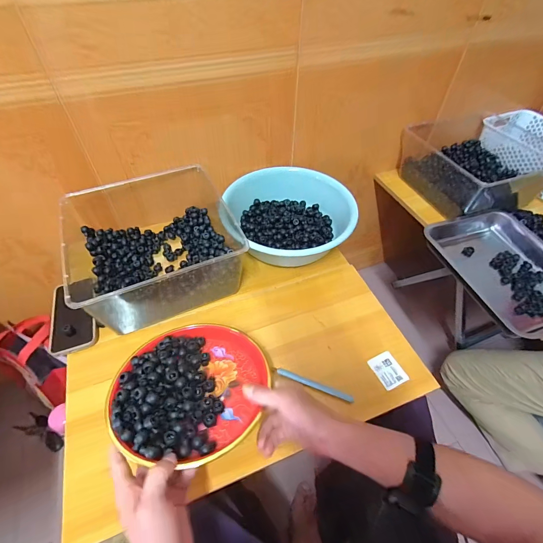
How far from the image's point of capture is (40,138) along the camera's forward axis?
1.769ft

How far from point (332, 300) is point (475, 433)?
61.9cm

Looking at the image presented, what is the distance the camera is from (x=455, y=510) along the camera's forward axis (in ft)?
1.08

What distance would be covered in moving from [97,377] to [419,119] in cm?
93.1

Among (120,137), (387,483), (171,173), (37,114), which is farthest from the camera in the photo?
(171,173)

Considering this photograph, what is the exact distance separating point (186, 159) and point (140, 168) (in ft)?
0.33

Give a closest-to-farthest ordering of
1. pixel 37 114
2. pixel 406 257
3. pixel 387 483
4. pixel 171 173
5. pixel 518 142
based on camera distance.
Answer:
1. pixel 387 483
2. pixel 37 114
3. pixel 171 173
4. pixel 518 142
5. pixel 406 257

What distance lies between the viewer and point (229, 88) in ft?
2.00

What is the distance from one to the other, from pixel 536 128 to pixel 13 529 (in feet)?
5.47

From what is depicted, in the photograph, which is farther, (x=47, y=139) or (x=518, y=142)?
(x=518, y=142)

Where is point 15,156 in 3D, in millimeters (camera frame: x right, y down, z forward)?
(-451, -202, 544)

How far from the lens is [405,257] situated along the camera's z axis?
112.6 cm

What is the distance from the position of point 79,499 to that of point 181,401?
20.6 cm

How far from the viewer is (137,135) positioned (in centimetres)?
59.6

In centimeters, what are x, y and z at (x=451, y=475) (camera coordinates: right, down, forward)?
(19.9, 22.5, 34.2)

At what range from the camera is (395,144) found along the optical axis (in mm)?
837

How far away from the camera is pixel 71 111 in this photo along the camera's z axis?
52.6 cm

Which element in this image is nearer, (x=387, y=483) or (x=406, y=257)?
(x=387, y=483)

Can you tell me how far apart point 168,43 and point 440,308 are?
1.04 metres

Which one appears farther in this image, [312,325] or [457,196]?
[457,196]

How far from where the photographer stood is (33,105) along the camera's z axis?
0.50 meters

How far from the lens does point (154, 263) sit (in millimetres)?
677

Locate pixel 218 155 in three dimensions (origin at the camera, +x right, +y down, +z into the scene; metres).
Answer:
(-0.122, -0.265, 0.705)
